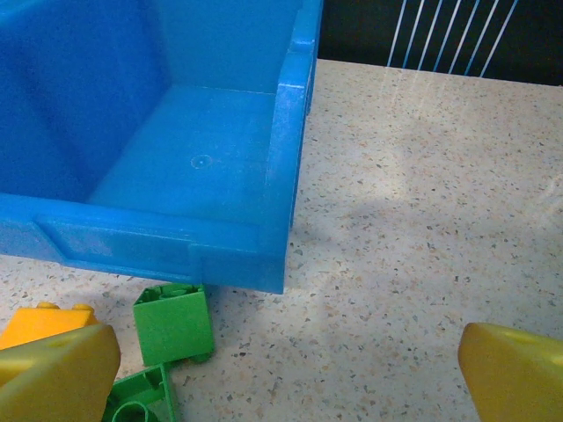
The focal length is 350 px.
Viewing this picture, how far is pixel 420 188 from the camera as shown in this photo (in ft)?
0.84

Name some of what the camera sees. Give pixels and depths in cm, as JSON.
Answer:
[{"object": "square green brick", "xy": [173, 327], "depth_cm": 15.2}]

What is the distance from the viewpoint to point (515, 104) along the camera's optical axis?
348 millimetres

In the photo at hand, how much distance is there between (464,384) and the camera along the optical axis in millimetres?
163

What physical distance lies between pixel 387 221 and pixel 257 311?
10.7 centimetres

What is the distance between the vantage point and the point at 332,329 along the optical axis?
17.9 centimetres

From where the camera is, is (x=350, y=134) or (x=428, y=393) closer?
(x=428, y=393)

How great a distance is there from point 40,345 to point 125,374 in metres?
0.10

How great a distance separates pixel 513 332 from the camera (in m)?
0.08

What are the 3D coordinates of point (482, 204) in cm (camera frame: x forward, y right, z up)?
(24.7, 14.4, 0.7)

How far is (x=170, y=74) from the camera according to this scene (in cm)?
32.6

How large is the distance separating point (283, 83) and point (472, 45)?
37.1 centimetres

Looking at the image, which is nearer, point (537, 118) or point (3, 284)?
point (3, 284)

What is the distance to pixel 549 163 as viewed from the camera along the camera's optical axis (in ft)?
0.93

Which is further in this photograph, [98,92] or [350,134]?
[350,134]

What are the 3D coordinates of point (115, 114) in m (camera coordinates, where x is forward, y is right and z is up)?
(0.247, -0.121, 0.072)

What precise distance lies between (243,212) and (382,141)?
0.14 m

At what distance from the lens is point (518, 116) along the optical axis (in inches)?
13.07
